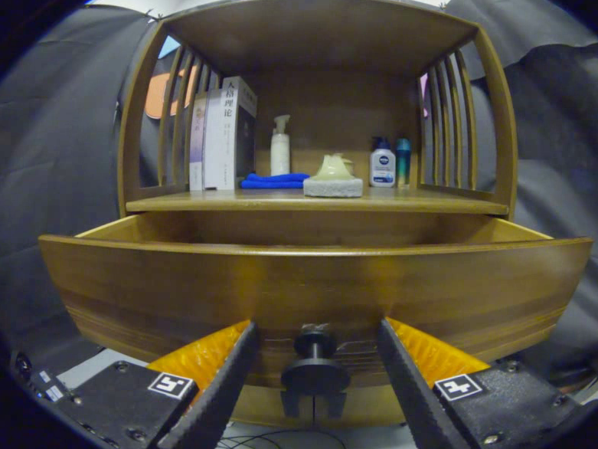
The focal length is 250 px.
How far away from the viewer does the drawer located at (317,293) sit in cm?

14.0 cm.

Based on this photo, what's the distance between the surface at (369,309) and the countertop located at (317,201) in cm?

15.3 cm.

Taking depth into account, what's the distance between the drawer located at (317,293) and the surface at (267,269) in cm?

3.3 cm.

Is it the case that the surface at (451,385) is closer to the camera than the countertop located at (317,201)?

Yes.

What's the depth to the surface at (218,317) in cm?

14.8 cm.

